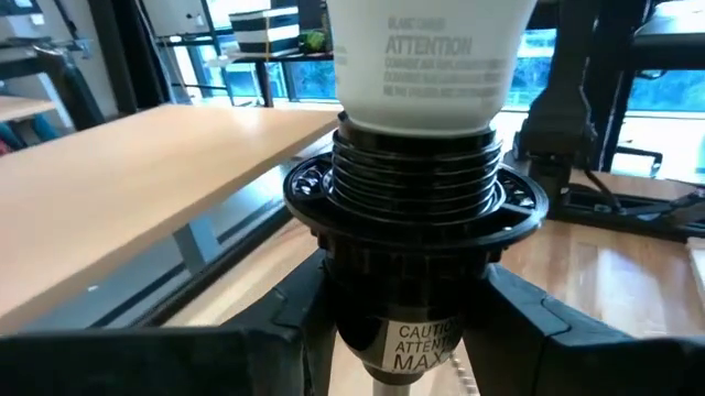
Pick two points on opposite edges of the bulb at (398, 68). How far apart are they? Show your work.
Real span ≈ 3.5 cm
Opposite edges: (336, 68), (513, 68)
Span in the image = 513 − 336 = 177 px
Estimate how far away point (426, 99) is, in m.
0.07
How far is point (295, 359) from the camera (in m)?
0.06
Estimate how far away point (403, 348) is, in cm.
8.2
